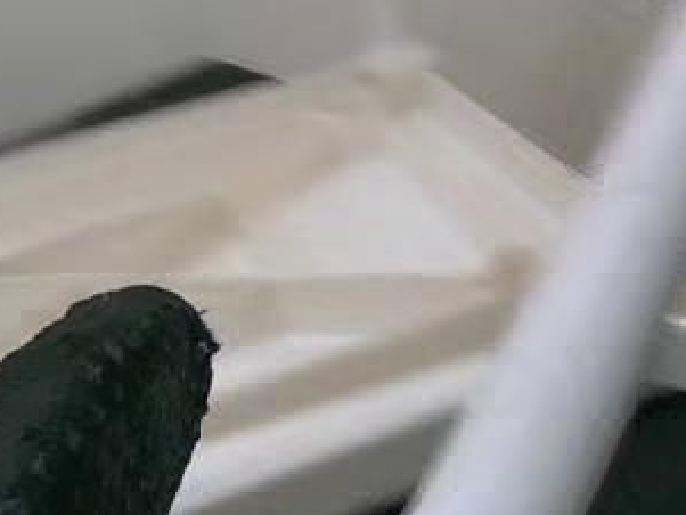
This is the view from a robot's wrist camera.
Measured from the camera, is pixel (174, 311) farther than pixel (80, 495)?
[A] No
[B] Yes
Answer: [B] Yes
Where along the depth axis is pixel (117, 500), counting from the camera?
[A] 12.6 centimeters
[B] 7.5 centimeters
Answer: [B] 7.5 centimeters
Give the depth of pixel (69, 468) relative to the camera.
[A] 4.6 centimeters
[B] 6.9 centimeters
Answer: [B] 6.9 centimeters
how far pixel (117, 500) from pixel (174, 311)
Answer: 2.4 centimeters
